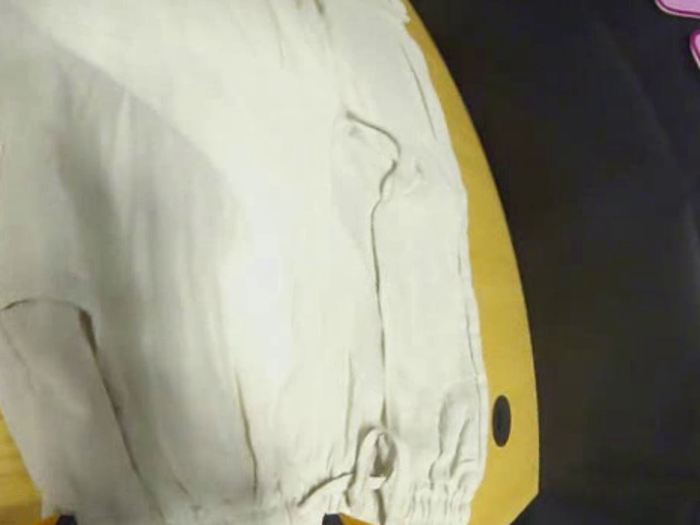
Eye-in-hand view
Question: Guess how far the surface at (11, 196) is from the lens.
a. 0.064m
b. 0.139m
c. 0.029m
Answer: b

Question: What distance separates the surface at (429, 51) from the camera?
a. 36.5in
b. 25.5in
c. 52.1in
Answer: b

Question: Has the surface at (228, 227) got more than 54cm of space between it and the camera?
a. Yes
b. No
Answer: b

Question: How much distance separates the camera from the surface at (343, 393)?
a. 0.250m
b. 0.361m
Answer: a

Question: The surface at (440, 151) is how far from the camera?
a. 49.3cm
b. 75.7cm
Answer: a

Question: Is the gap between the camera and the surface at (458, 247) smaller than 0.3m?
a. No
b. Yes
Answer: a

